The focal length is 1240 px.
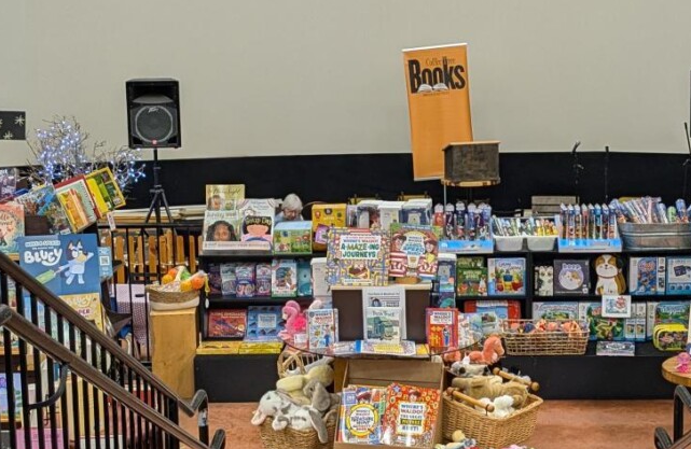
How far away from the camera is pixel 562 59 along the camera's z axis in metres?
11.0

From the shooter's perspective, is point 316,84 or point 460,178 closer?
point 460,178

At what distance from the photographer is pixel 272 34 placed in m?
11.2

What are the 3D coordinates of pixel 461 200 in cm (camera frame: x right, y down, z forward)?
(102, -21, 1085)

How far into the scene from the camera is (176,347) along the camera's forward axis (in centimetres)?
808

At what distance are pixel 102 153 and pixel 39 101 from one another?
744 millimetres

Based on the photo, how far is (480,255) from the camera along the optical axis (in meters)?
8.52

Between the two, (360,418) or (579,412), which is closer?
(360,418)

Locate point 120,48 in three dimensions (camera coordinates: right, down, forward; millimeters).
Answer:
(-2023, -1579, 11270)

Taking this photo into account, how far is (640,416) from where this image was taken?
25.1ft

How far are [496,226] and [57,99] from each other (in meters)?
4.67

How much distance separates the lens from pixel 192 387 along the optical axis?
8.15 meters

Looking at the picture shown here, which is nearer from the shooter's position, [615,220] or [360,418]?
[360,418]

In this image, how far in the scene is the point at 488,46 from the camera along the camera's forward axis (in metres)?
11.1

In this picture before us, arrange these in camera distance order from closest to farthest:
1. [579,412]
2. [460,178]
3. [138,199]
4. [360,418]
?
1. [360,418]
2. [579,412]
3. [460,178]
4. [138,199]

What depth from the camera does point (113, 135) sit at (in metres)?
11.4

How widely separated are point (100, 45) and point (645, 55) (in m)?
4.84

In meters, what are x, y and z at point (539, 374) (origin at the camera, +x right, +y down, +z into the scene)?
(1.26, 0.97, 8.02)

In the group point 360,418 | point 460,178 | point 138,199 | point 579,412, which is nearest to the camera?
point 360,418

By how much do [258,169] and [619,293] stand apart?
13.2 ft

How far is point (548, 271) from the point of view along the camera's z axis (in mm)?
8412

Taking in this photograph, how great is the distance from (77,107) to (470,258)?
4534 mm

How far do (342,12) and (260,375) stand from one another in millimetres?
4208
